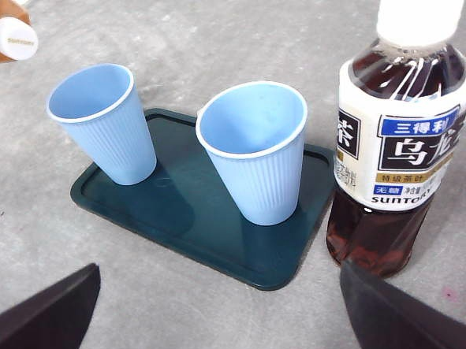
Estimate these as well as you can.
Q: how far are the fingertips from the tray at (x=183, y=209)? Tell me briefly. 239mm away.
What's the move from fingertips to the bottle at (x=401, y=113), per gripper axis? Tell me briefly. Should be 79mm to the right, 46mm up and 53mm forward.
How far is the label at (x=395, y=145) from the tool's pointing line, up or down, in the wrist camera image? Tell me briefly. A correction of 30mm up.
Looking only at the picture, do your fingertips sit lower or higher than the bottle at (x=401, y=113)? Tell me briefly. The fingertips are lower in the picture.
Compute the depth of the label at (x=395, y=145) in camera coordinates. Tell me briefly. Around 168mm.
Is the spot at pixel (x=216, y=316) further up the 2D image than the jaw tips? No.
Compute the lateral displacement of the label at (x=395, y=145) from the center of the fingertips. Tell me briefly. 82mm to the right.
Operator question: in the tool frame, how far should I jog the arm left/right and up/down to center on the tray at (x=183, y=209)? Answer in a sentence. To center the tray at (x=183, y=209) on the tool axis, the gripper moves 38mm to the left and 78mm down.
